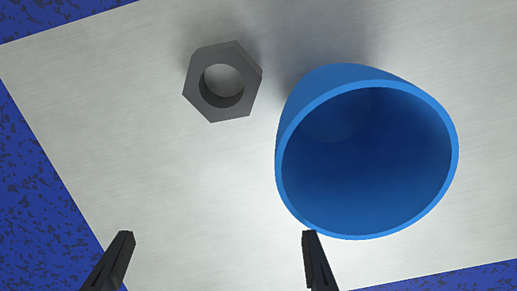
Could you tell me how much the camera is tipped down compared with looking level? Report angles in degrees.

65°.

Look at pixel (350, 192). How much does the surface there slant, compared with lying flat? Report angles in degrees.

83°.

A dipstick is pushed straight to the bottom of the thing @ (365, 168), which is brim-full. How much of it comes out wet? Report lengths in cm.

7.3 centimetres.

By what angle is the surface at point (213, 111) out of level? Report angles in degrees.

1°.

